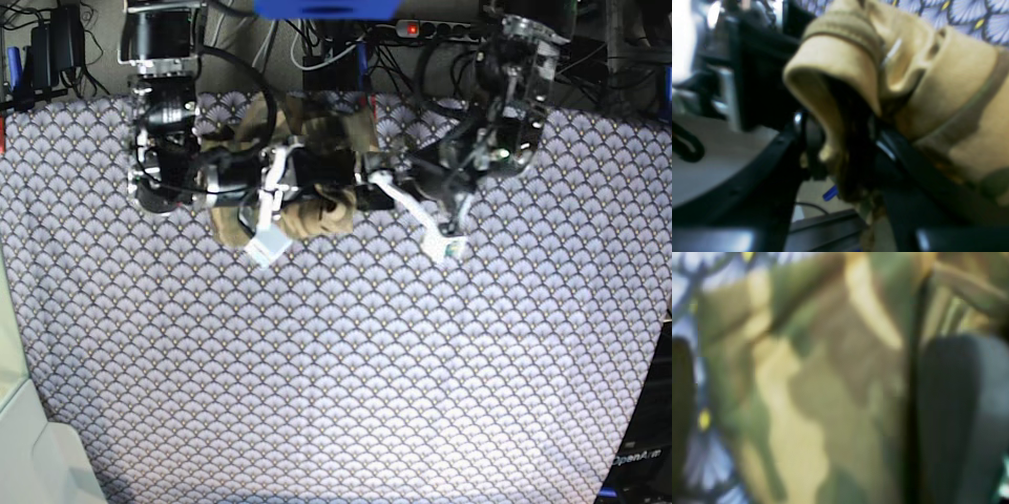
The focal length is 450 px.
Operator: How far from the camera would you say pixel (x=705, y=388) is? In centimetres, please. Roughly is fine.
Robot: 15 centimetres
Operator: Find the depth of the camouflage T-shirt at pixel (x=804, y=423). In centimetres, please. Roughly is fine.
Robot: 16 centimetres
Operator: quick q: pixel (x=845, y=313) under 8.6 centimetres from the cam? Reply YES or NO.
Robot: NO
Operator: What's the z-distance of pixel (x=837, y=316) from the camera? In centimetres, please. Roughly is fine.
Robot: 16 centimetres
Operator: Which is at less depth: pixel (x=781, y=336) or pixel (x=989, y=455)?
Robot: Pixel (x=989, y=455)
